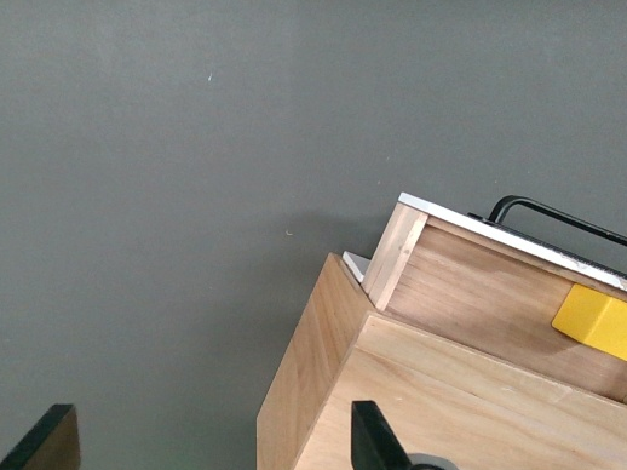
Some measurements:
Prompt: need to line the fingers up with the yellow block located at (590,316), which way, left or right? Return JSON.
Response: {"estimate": "right"}

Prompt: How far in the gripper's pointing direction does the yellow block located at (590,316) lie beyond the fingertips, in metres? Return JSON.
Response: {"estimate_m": 0.262}

